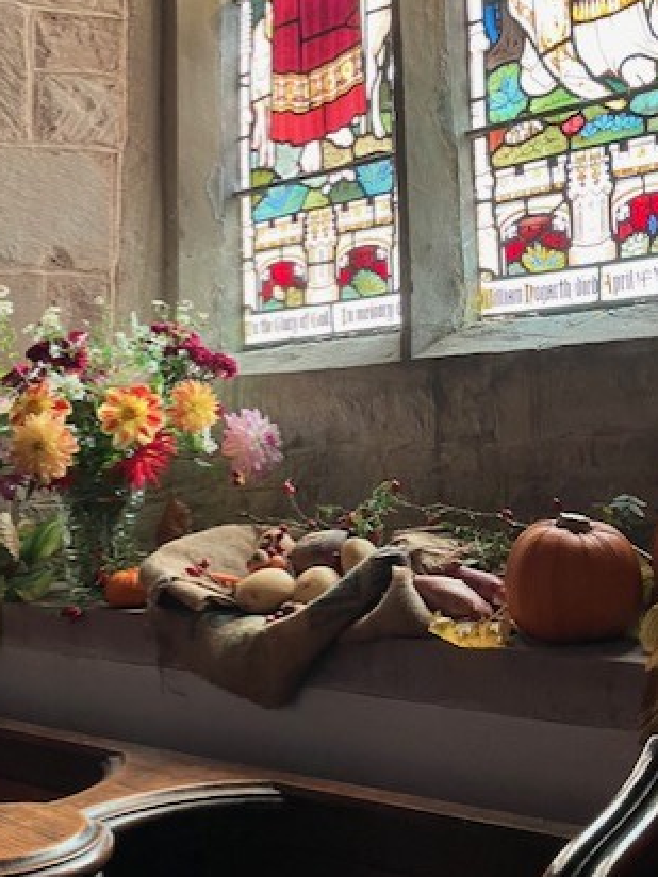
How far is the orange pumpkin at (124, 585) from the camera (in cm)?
247.1
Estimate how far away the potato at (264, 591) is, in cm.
217.2
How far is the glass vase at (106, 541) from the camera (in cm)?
264.8
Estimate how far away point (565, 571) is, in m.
1.783
